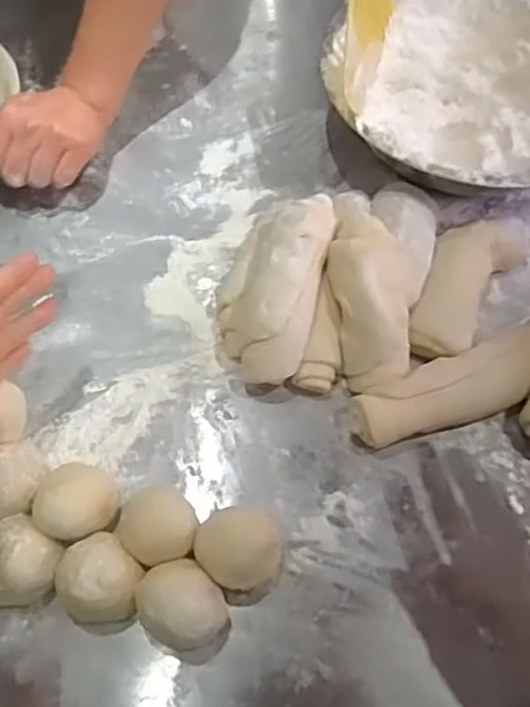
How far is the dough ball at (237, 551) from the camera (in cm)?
46.4
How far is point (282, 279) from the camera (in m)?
0.512
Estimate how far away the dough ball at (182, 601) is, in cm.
44.3
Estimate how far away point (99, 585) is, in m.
0.429
